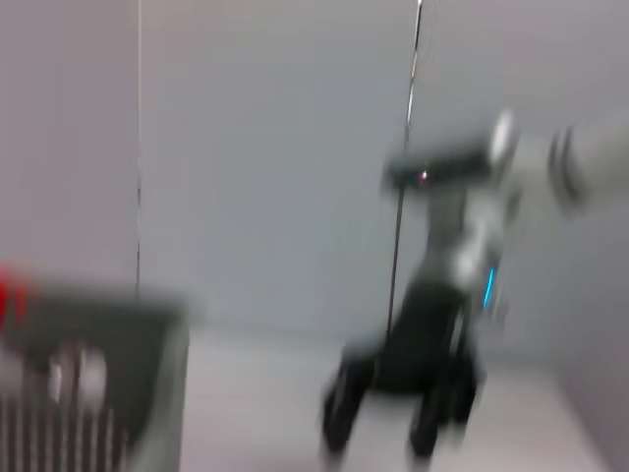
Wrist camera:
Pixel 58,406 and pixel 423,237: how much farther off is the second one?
about 48.6 cm

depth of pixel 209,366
about 80.7 cm

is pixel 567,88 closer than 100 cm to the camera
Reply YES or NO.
YES

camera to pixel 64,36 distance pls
about 84.2 cm

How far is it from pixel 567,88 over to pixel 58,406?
about 71.0 cm

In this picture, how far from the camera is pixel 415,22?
about 81.3 cm

